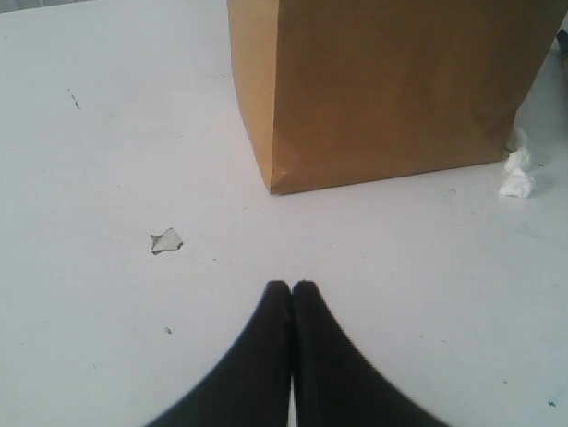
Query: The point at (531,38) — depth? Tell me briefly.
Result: 304 mm from the camera.
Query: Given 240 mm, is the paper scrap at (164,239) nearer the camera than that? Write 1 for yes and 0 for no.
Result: 0
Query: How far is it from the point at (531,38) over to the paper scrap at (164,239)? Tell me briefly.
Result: 284 mm or so.
